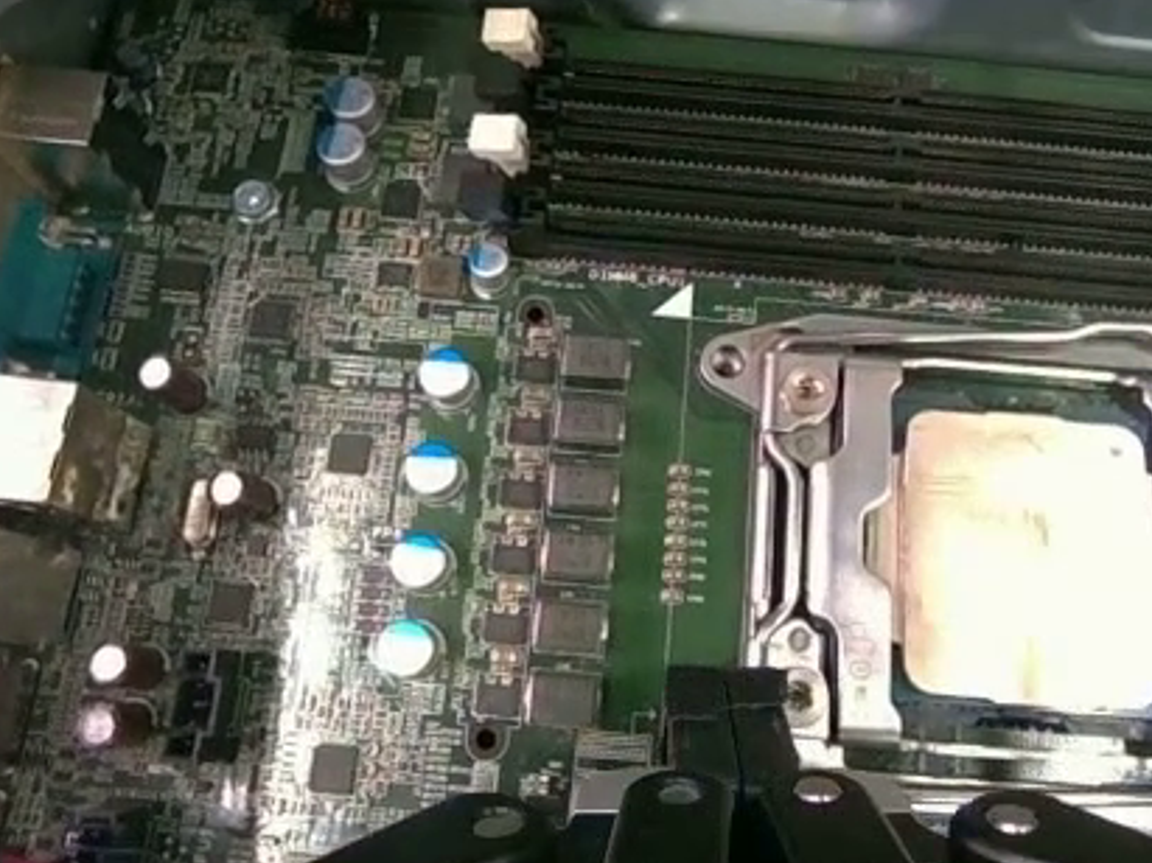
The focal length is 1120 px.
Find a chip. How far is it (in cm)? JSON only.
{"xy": [561, 699], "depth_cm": 16.2}
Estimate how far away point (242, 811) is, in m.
0.16
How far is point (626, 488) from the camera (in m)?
0.18
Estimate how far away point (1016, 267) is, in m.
0.19
